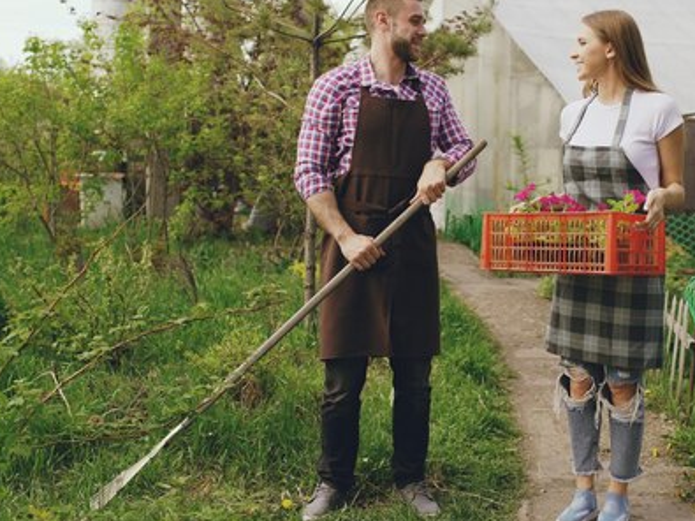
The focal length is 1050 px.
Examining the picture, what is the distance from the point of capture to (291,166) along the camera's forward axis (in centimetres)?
704

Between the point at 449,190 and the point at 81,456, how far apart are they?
36.7 feet

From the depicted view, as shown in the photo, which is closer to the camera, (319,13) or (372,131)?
(372,131)

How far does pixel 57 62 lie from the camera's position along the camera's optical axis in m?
7.19

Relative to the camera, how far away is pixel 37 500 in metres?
3.59

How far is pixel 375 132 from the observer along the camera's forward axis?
3541mm

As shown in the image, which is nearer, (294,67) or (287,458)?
(287,458)

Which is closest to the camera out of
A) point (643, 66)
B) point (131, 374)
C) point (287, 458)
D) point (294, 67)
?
point (643, 66)

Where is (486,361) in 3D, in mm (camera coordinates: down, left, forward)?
(539, -739, 5585)

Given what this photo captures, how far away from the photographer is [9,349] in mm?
2839

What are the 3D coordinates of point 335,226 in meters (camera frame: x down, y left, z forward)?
(-0.11, 0.04, 3.48)

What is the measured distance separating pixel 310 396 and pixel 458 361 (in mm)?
1271

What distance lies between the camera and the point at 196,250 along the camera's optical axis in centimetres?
830

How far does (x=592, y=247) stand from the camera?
10.4ft

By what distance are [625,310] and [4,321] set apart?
12.8 feet

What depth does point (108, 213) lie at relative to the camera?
943 cm

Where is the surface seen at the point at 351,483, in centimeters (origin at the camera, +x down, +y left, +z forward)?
(78, -1, 373)

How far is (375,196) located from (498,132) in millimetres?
9403

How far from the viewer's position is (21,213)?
8364mm

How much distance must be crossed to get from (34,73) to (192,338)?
267 cm

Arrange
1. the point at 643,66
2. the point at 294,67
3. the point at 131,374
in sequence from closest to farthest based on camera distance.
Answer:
the point at 643,66, the point at 131,374, the point at 294,67

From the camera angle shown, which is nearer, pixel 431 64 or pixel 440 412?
pixel 440 412

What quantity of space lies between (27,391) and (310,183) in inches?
44.7
